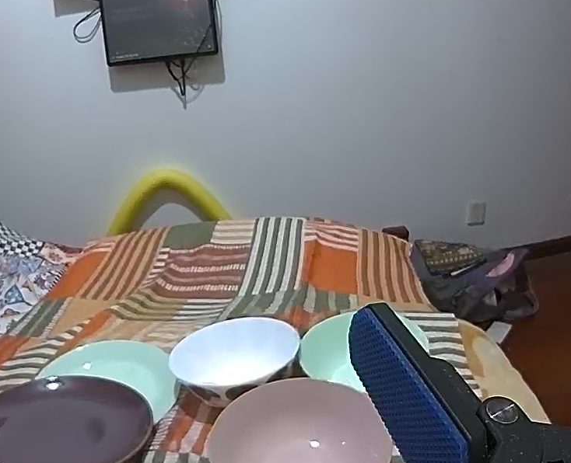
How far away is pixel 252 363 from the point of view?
55.4 centimetres

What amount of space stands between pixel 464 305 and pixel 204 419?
4.242ft

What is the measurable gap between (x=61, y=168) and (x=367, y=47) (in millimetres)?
1251

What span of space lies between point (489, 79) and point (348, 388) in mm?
1720

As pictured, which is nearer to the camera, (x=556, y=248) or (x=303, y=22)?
(x=303, y=22)

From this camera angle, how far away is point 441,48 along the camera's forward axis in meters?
1.72

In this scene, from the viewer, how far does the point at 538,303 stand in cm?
166.6

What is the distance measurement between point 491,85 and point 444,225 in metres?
0.60

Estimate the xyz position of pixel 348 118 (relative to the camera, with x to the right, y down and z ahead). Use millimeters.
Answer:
(244, -409, 1757)

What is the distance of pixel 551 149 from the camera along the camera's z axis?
1.93 meters

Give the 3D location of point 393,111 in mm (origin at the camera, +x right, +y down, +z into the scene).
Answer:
(426, -437, 1772)

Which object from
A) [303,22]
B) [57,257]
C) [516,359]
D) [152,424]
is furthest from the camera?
[303,22]

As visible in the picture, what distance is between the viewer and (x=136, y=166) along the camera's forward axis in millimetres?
1716

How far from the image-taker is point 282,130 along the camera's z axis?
1.74m

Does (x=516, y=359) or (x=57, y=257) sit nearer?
(x=57, y=257)

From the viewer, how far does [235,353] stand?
56.2 centimetres

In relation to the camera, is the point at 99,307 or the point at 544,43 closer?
the point at 99,307

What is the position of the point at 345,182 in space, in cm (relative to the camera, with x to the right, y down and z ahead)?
(23.5, -18.3, 184.1)

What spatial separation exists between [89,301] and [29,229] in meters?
1.12

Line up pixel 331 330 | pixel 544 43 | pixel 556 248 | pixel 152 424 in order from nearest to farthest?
pixel 152 424, pixel 331 330, pixel 544 43, pixel 556 248

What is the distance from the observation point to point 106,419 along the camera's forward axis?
454mm

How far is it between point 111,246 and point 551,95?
189.2cm

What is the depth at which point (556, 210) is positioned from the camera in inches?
80.30
